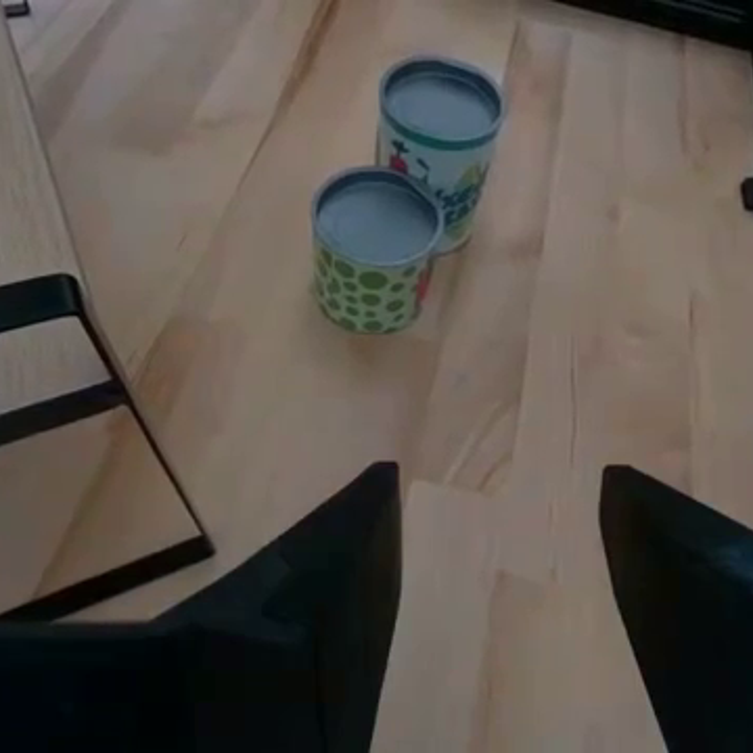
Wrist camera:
<question>Can the hand, opened 1 in, get around the green-dotted can at 377,220?</question>
<answer>no</answer>
<question>how long the green-dotted can at 377,220 in real life
No need to be exact.</question>
<answer>3 in</answer>
<question>please estimate depth for the silver-topped can at 442,105
No need to be exact.</question>
<answer>13 in</answer>
